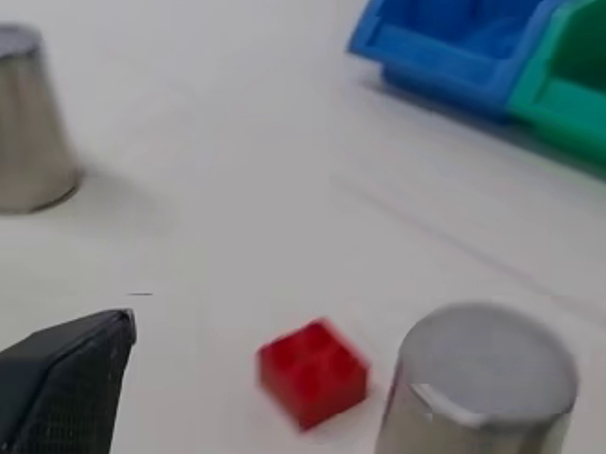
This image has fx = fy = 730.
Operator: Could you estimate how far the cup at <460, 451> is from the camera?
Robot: about 0.185 metres
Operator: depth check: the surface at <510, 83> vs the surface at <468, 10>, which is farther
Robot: the surface at <468, 10>
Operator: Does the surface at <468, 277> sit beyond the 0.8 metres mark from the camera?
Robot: no
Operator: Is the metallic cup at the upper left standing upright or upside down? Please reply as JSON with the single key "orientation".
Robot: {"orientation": "upside down"}
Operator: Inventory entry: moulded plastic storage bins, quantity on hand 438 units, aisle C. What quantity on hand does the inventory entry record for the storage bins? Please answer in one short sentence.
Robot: The entry records 438 units on hand.
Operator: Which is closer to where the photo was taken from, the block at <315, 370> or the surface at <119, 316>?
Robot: the surface at <119, 316>
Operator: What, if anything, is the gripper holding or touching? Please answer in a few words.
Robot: Nothing that is visible.
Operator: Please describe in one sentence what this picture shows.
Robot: The picture shows a white surface with a small red toy brick, two silver-coloured metal cups, a blue bin and a green bin, with part of a black gripper visible at the left edge.
